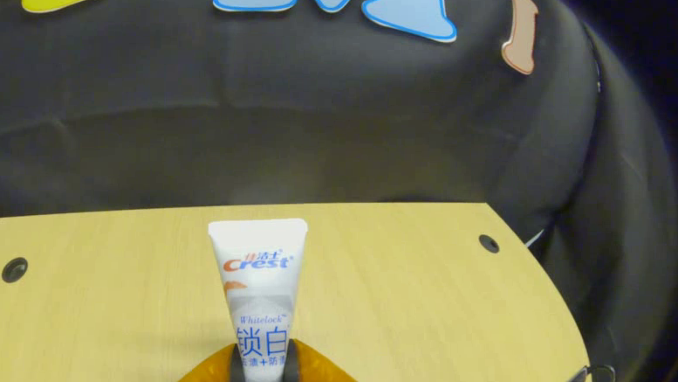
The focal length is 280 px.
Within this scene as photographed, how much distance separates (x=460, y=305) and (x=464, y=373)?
132 millimetres

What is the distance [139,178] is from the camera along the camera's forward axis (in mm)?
394

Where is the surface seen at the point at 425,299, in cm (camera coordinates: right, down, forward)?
(14.1, 17.6, 38.0)

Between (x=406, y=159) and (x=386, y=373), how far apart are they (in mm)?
428

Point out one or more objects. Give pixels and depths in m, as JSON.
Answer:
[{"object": "white toothpaste tube", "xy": [260, 286], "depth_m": 0.089}, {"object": "wooden desktop", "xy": [96, 321], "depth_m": 0.200}]

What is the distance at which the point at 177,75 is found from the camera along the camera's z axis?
330 millimetres

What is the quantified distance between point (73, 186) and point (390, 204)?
659mm

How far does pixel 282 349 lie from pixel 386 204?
1.685 ft

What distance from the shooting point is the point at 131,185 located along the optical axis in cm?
39.4

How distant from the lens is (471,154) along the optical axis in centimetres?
59.7

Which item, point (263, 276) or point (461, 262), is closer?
point (263, 276)

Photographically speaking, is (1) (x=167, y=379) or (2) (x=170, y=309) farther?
(2) (x=170, y=309)

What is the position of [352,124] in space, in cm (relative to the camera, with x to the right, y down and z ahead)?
(2.9, -12.9, 46.9)

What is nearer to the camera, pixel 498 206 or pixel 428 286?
pixel 428 286

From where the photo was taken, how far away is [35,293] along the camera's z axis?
0.180 meters

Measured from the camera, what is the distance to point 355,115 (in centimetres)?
46.1

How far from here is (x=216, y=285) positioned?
1.029 ft

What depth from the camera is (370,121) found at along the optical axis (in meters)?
0.474
